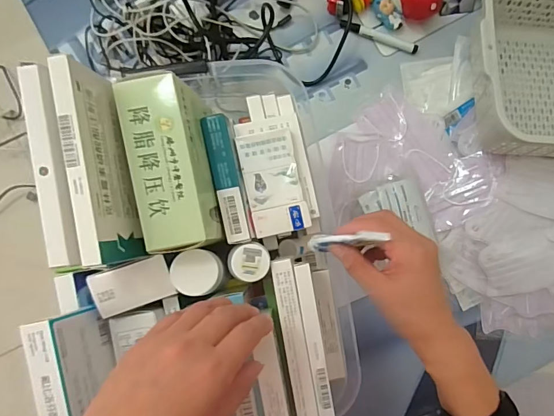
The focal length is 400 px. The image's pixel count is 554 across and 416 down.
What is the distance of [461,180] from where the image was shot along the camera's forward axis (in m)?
0.609

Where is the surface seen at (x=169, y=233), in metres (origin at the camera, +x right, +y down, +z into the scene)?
(-0.085, 0.023, 0.355)

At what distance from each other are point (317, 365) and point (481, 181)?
0.416m

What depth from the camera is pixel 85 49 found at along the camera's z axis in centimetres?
68.5

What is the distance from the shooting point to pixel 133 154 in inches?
14.25

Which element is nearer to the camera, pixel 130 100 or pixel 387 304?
pixel 387 304

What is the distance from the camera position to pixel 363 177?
0.642m

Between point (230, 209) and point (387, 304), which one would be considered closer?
point (387, 304)

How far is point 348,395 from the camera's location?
1.364 ft

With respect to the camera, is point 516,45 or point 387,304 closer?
point 387,304

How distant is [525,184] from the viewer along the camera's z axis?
577mm

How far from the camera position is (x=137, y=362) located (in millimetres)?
260

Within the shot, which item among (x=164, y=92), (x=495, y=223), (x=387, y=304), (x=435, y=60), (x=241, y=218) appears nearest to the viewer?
(x=387, y=304)

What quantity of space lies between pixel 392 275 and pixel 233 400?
150 millimetres

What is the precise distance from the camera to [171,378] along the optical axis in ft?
0.806

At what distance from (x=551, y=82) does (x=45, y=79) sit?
0.679 metres

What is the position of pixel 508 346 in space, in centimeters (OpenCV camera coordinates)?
(38.6, 23.1, 60.6)

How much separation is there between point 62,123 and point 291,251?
0.817 ft

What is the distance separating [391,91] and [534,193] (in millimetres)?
279

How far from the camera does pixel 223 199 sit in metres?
0.397

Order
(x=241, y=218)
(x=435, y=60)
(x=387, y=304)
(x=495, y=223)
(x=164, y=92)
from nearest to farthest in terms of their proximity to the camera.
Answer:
1. (x=387, y=304)
2. (x=164, y=92)
3. (x=241, y=218)
4. (x=495, y=223)
5. (x=435, y=60)

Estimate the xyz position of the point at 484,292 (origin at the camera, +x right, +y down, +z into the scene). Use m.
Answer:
(0.335, 0.137, 0.598)

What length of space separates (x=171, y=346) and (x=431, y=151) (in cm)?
51.8
